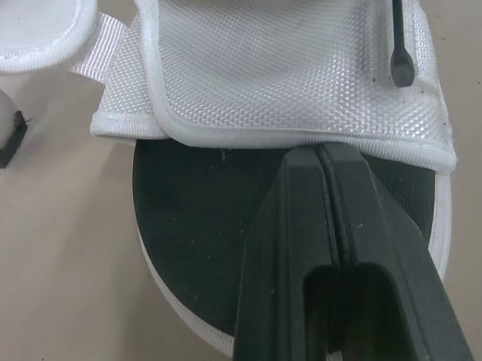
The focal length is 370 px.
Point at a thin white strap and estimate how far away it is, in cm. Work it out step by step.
Pixel: (98, 54)
Opposite edges: (86, 76), (112, 17)
Size in pixels = sqrt((112 - 86)^2 + (76 - 17)^2) = 64 px
True size ≈ 2.0 cm
Distance = focal length * true size / size in pixels = 370 * 2.0 / 64 = 11.6 cm
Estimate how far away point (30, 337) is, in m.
0.116
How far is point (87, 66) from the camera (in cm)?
11.3
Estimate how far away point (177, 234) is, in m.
0.103
